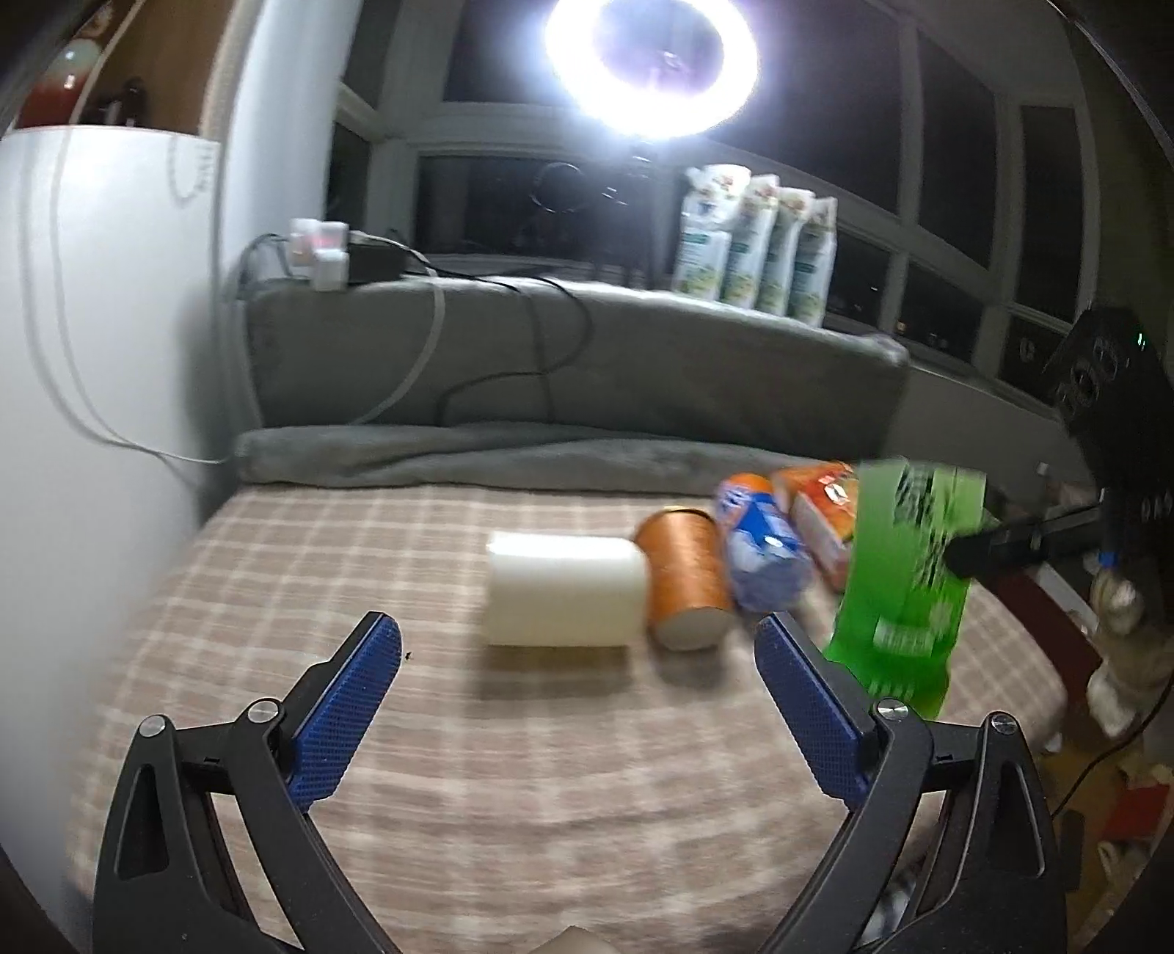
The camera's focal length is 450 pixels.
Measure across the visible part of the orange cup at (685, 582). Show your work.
Actual size: about 10.3 cm
Endpoints: (674, 507), (696, 651)
Size in the image = sqrt((696 - 674)^2 + (651 - 507)^2) = 146 px
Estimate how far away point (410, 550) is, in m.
0.349
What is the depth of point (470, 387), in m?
0.448
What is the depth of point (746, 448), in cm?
48.4
